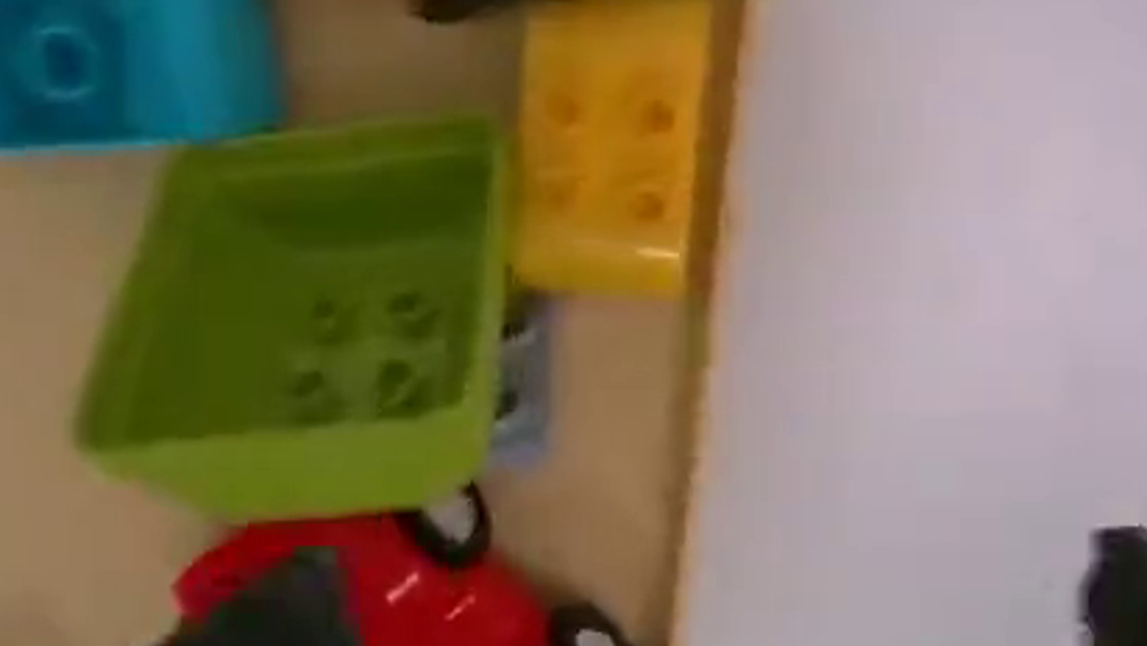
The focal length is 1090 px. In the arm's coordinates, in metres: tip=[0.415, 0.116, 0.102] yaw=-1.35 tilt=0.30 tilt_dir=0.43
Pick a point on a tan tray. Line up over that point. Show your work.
Tan tray: pixel (689, 346)
Spot straight below the gripper: (762, 274)
Offset right in the picture ~ -0.015 m
Offset up in the picture ~ -0.015 m
Picture right, in the arm's axes = (cos(yaw), sin(yaw)) = (cos(-1.35), sin(-1.35)) = (0.219, -0.976)
Picture up, in the arm's axes = (-sin(yaw), cos(yaw)) = (0.976, 0.219)
Move = offset right * picture right + offset up * picture up = -0.015 * (0.219, -0.976) + (-0.015) * (0.976, 0.219) = (-0.018, 0.011) m
Target = tip + move = (0.415, 0.116) + (-0.018, 0.011) = (0.397, 0.127) m
Distance to move = sqrt((-0.018)**2 + 0.011**2) = 0.021 m
Lined up to begin with (within 0.02 m)? 0.021 >= 0.02, so no
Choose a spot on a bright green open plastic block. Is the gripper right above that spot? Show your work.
Bright green open plastic block: pixel (304, 313)
Spot straight below the gripper: (762, 274)
Offset right in the picture ~ -0.079 m
Offset up in the picture ~ -0.001 m
Picture right, in the arm's axes = (cos(yaw), sin(yaw)) = (cos(-1.35), sin(-1.35)) = (0.219, -0.976)
Picture up, in the arm's axes = (-sin(yaw), cos(yaw)) = (0.976, 0.219)
Move = offset right * picture right + offset up * picture up = -0.079 * (0.219, -0.976) + (-0.001) * (0.976, 0.219) = (-0.018, 0.077) m
Target = tip + move = (0.415, 0.116) + (-0.018, 0.077) = (0.397, 0.193) m
Distance to move = sqrt((-0.018)**2 + 0.077**2) = 0.079 m
Lined up (within 0.02 m)? 0.079 >= 0.02, so no
